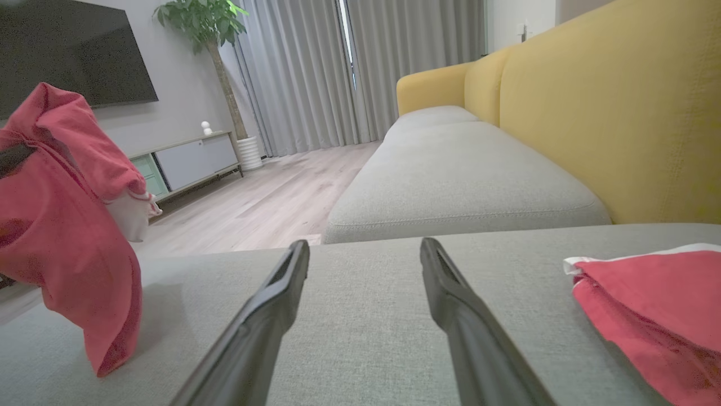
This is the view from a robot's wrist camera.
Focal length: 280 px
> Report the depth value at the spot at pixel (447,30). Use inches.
115.2 in.
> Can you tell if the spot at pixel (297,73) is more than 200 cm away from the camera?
Yes.
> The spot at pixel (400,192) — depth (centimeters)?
61.5 cm.
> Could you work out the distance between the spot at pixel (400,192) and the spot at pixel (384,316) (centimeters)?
40.4 cm.
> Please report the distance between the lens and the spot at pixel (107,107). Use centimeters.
203.2 cm.
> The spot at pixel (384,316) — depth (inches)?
9.8 in.
